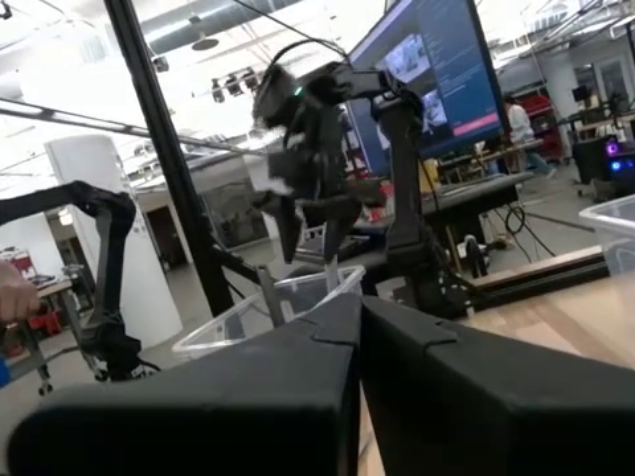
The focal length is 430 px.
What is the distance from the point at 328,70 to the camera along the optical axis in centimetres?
58.4

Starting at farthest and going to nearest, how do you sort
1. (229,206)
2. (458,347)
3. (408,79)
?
(229,206)
(408,79)
(458,347)

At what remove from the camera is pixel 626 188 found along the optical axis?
4.421 m

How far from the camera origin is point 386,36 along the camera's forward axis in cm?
120.9

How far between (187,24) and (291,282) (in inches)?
136.79

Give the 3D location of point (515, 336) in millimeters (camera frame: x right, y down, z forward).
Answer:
(278, 139, 599)

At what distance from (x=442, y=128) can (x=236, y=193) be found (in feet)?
13.717

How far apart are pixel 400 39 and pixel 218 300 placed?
85.9 cm

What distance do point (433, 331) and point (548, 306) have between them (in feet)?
2.250

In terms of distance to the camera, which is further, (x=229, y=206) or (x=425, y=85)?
(x=229, y=206)

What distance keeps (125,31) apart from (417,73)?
739mm

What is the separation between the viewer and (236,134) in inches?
197.89

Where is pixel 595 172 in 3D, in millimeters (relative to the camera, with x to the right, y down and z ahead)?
(3023, -709, 4626)

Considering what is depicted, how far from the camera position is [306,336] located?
70 millimetres

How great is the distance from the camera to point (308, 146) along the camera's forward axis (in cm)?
51.9

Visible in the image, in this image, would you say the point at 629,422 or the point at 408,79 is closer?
the point at 629,422

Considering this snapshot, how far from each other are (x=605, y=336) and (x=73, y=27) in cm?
416.2

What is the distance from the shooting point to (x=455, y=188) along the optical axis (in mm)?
1268

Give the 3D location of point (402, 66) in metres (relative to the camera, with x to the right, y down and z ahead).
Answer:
(0.238, -0.477, 1.193)

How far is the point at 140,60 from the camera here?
728 millimetres

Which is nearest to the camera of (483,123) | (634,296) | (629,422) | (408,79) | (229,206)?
(629,422)

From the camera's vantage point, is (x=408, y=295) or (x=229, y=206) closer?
(x=408, y=295)

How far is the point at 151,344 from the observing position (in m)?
4.239
